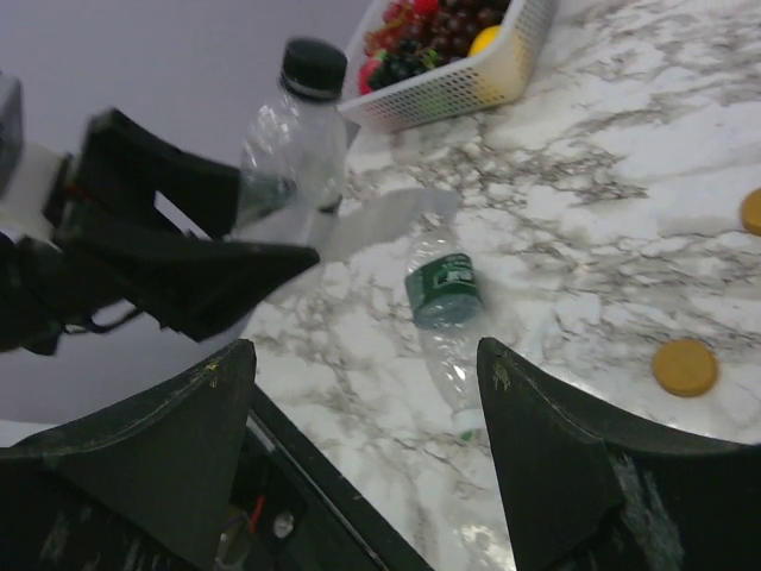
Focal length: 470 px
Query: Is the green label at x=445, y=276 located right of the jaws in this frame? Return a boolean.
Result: True
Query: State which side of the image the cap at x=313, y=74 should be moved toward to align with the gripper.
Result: Right.
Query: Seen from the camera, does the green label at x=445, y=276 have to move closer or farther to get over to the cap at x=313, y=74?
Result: Closer.
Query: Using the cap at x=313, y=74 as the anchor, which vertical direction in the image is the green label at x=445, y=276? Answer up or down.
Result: Down.
